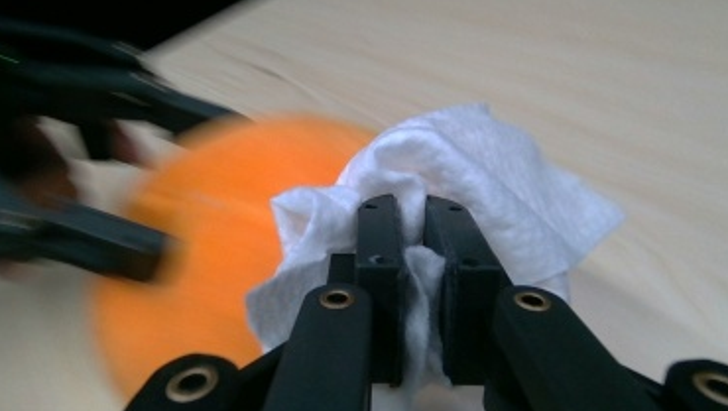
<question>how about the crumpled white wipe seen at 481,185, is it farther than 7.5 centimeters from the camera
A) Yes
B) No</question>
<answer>A) Yes</answer>
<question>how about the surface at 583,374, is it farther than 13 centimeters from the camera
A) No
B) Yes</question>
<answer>A) No</answer>
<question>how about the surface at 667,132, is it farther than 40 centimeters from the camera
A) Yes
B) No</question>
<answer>B) No</answer>
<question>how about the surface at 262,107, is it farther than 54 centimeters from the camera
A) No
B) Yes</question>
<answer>A) No</answer>
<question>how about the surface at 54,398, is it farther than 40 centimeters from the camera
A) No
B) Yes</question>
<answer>A) No</answer>
